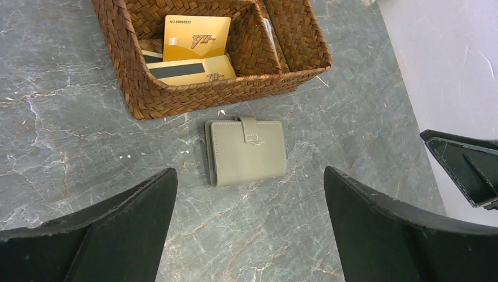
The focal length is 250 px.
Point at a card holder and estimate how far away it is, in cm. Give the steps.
Pixel: (244, 140)
Opposite edges: (240, 116), (250, 181)
Apparent size = √((250 - 240)² + (181 - 116)²) = 66 px
Real size ≈ 8.0 cm
Distance = focal length × real size / apparent size = 250 × 8.0 / 66 = 30.3 cm
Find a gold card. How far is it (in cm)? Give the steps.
Pixel: (196, 34)
Opposite edges: (196, 58), (197, 16)
Apparent size = √((197 - 196)² + (58 - 16)²) = 42 px
Real size ≈ 4.8 cm
Distance = focal length × real size / apparent size = 250 × 4.8 / 42 = 28.6 cm
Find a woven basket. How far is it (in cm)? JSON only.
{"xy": [130, 33], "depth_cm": 20.0}
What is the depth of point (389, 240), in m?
0.077
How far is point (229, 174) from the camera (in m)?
0.287
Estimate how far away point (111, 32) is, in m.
0.237
